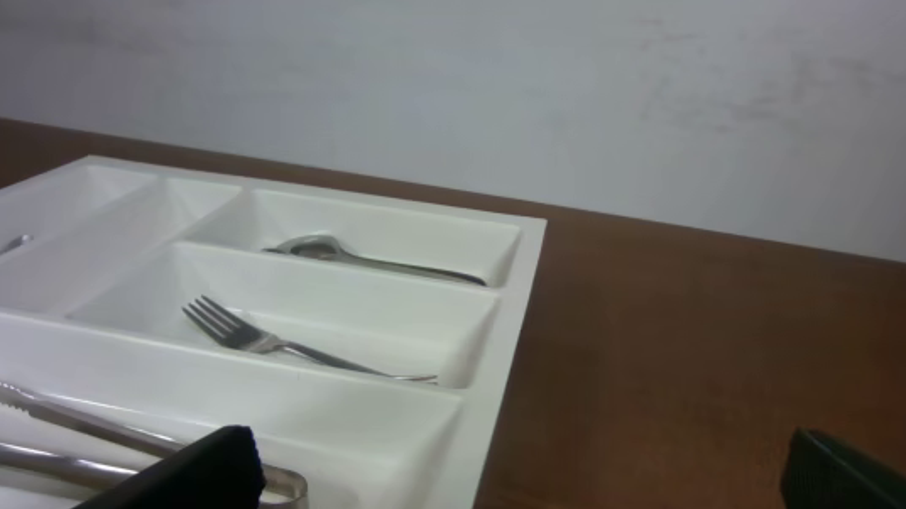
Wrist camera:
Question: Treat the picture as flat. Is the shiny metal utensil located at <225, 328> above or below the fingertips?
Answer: above

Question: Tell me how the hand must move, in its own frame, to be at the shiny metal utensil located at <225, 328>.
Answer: 0.20 m left, 0.13 m down, 0.25 m forward

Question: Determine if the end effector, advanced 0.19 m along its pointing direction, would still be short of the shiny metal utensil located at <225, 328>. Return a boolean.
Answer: true

